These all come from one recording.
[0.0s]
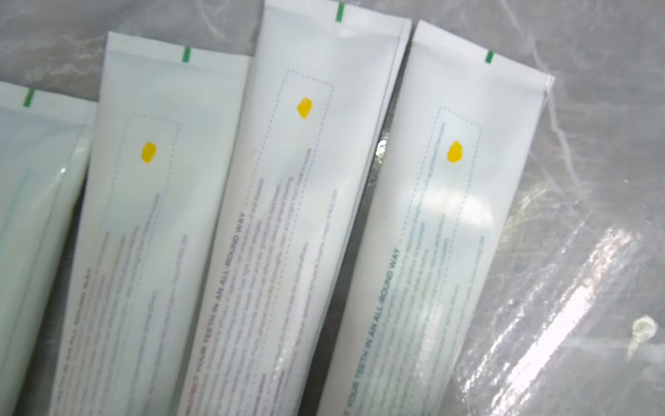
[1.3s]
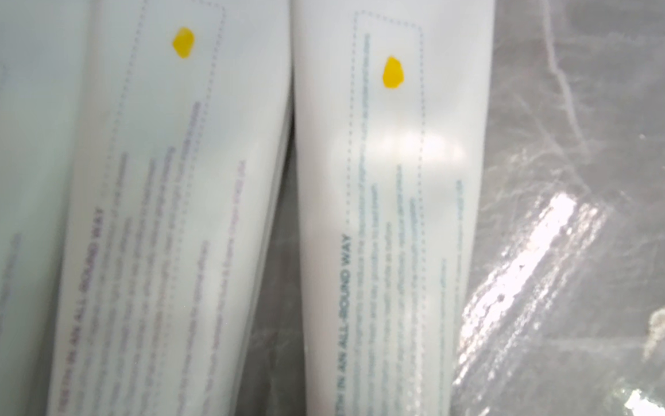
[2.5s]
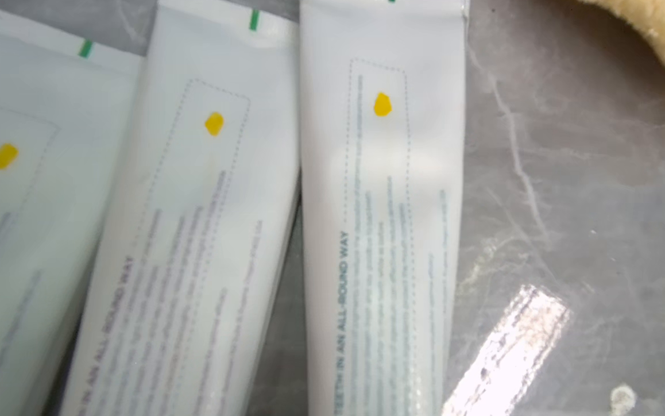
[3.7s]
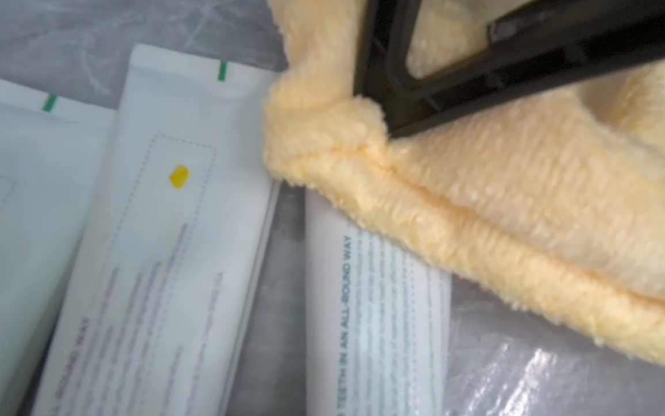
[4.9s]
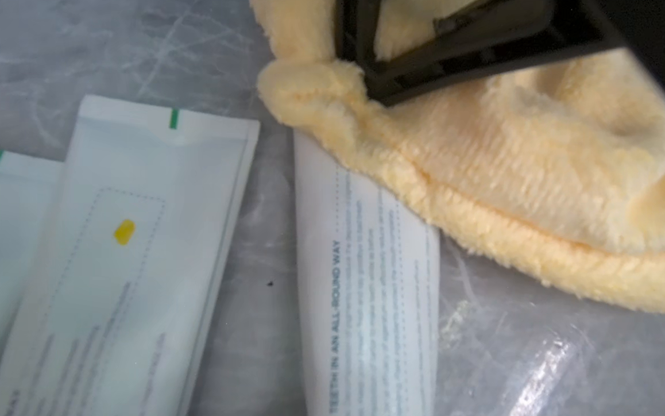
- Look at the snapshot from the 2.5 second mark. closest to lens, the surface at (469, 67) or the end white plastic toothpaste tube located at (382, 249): The end white plastic toothpaste tube located at (382, 249).
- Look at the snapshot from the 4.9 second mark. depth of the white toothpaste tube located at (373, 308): 0.089 m.
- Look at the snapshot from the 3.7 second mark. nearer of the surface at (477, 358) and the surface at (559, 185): The surface at (559, 185).
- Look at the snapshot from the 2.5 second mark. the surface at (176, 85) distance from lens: 0.119 m.
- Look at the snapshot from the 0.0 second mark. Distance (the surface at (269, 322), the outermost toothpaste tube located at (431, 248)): 0.056 m.
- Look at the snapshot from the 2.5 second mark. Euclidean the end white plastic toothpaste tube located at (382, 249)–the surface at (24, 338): 0.091 m.
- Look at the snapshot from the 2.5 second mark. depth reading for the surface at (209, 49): 0.124 m.
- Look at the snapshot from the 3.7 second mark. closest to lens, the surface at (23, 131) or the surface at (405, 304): The surface at (405, 304).
